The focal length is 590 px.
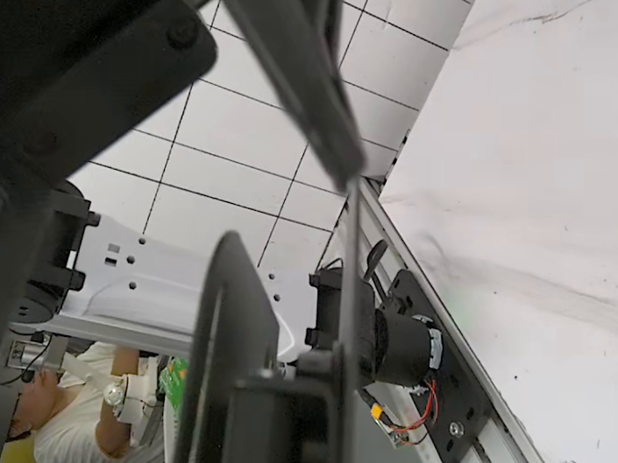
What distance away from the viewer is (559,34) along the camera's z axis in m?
0.527

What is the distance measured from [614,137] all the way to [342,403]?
446mm

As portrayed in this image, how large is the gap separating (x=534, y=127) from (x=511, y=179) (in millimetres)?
48

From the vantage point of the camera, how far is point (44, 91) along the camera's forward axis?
124mm

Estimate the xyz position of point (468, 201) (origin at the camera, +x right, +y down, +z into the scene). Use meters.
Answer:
(0.160, -0.029, 0.592)

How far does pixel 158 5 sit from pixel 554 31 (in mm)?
503

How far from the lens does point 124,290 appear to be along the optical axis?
0.455m

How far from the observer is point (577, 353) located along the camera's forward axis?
0.431 meters

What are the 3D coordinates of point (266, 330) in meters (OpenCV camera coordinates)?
(-0.007, 0.015, 0.098)

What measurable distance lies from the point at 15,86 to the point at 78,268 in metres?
0.322

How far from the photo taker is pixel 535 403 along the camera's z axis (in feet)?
1.490

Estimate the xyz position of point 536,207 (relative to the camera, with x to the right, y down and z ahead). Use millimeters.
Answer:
(195, -20, 504)

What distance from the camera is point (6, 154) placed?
0.414 feet

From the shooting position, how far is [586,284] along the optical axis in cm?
43.8

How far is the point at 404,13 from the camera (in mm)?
725

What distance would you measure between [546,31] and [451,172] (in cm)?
16.1

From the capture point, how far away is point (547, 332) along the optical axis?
1.515ft

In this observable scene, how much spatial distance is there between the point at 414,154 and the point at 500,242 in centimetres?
20.5
